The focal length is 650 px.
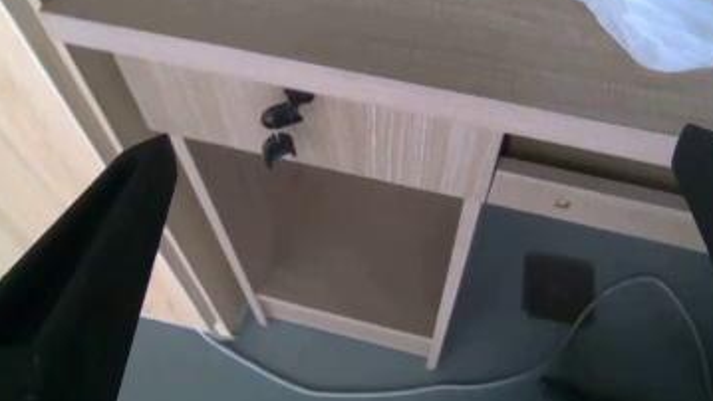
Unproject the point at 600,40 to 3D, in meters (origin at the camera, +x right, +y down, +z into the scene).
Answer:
(0.153, -0.100, 0.404)

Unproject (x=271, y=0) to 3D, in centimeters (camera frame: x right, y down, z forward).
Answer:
(-5.6, -13.0, 42.1)

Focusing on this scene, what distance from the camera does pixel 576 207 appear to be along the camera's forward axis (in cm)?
49.4

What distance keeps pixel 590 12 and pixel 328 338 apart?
2.382 feet

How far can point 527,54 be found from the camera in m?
0.398

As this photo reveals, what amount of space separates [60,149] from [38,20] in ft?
0.506

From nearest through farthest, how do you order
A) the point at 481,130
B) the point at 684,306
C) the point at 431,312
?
1. the point at 481,130
2. the point at 431,312
3. the point at 684,306

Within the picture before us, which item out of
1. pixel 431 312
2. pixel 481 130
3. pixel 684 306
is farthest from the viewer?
pixel 684 306

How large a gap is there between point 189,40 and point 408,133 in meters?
0.158

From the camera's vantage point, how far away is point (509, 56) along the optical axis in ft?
1.304

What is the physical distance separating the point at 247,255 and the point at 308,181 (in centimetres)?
22.7

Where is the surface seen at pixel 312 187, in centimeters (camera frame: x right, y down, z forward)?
(-6.9, -2.1, 102.1)

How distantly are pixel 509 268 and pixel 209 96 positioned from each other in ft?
2.394

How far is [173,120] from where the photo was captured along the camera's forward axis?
523 millimetres

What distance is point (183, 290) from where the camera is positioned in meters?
0.812

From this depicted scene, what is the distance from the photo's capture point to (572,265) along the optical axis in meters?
1.082

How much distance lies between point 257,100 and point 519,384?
0.706m

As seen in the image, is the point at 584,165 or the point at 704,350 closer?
the point at 584,165

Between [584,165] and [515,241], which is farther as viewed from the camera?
[515,241]

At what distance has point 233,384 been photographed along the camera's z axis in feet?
3.271

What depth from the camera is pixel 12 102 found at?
506 mm

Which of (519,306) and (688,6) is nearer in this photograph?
(688,6)

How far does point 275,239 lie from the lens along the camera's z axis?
946mm
